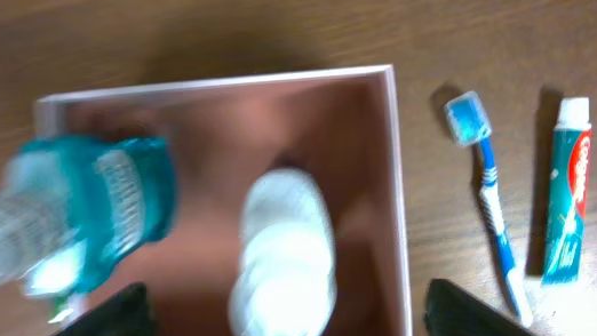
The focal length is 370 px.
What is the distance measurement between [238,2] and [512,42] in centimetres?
21.6

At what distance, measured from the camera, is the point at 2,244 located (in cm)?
12.9

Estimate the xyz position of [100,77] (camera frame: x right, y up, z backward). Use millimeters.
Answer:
(-158, 72, -292)

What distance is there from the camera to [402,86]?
0.291 metres

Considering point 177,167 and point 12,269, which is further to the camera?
point 177,167

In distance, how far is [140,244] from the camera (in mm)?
228

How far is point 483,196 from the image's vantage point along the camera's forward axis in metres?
0.290

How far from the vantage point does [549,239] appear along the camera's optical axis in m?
0.286

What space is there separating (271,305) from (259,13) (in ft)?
0.743

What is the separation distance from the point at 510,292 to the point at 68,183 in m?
0.313

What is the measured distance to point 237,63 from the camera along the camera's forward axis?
290 mm

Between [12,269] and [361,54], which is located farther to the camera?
[361,54]

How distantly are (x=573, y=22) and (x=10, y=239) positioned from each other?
380 millimetres

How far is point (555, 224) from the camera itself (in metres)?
0.284

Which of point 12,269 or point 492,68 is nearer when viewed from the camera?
point 12,269

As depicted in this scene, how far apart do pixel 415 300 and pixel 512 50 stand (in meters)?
0.212

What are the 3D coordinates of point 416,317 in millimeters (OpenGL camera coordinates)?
(97, -122, -304)

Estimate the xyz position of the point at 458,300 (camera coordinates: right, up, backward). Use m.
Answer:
(0.034, -0.028, -0.080)

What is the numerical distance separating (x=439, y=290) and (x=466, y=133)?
0.222 m

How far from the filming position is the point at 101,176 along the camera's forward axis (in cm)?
18.0

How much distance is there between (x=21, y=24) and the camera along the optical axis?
28.9cm
